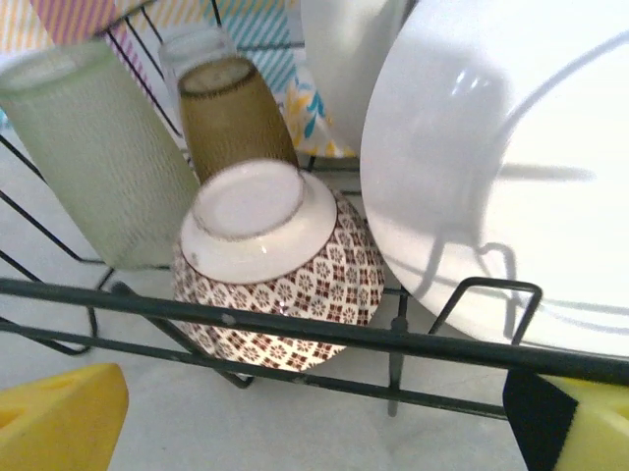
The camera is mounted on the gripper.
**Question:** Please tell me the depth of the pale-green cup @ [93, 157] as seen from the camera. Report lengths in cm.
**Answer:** 19.4 cm from the camera.

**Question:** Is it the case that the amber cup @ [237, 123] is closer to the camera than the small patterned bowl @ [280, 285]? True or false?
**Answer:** False.

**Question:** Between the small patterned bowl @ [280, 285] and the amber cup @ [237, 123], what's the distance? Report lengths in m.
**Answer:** About 0.114 m.

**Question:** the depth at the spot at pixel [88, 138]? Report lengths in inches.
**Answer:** 7.4 in.

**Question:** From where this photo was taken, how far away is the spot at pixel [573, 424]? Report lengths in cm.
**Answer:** Somewhere near 7.0 cm.

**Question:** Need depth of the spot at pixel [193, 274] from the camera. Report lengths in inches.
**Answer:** The spot at pixel [193, 274] sits about 6.7 in away.

